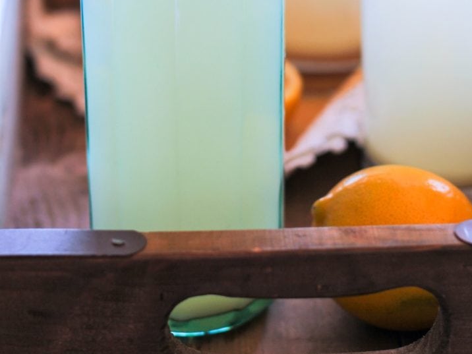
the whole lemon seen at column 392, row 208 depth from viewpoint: 56.2 centimeters
